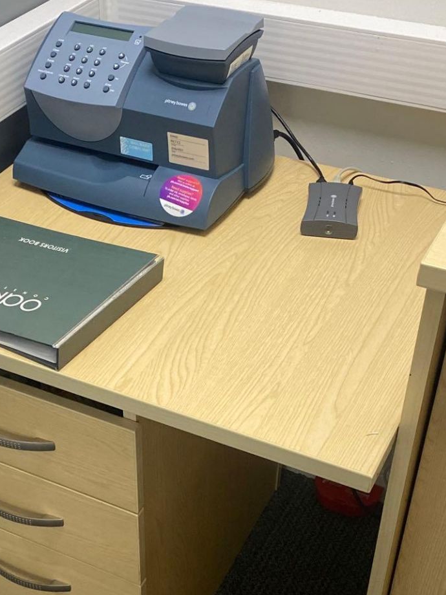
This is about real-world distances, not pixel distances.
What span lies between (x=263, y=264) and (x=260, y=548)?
2.38ft

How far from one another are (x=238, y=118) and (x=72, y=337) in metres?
0.46

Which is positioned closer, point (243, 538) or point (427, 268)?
point (427, 268)

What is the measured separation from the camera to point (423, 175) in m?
1.59

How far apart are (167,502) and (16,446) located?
0.77ft

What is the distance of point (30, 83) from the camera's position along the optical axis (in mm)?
1374

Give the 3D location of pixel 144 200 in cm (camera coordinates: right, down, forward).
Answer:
(-12, -14, 133)

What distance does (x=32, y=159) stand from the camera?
1.40m

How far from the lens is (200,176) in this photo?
52.3 inches

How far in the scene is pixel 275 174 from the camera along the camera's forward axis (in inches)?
59.3

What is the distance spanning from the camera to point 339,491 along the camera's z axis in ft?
5.94

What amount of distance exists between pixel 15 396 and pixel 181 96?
484 mm

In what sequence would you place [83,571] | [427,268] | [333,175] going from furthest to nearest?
[333,175] → [83,571] → [427,268]

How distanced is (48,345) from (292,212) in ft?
1.67

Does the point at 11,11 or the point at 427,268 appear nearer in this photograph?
the point at 427,268

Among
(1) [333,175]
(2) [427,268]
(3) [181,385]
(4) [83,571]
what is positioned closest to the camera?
(2) [427,268]

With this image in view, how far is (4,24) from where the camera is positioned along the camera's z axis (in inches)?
58.4

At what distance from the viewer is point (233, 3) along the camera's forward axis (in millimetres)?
1561

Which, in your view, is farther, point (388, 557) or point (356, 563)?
point (356, 563)

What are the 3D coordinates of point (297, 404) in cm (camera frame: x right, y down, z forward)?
(9, 12, 102)

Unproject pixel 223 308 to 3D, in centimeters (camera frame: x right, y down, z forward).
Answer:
(0, 2, 118)

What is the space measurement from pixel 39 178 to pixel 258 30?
1.28ft

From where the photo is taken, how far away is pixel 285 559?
173 centimetres
